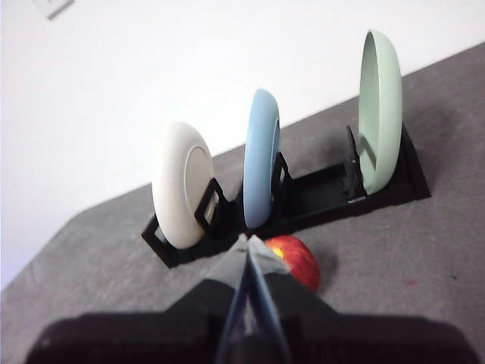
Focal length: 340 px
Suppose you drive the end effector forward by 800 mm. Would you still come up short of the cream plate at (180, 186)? No.
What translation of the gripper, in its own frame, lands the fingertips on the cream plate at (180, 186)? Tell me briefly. It's 91 mm left, 101 mm down and 311 mm forward.
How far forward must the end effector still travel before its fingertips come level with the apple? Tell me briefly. 174 mm.
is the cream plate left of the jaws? Yes.
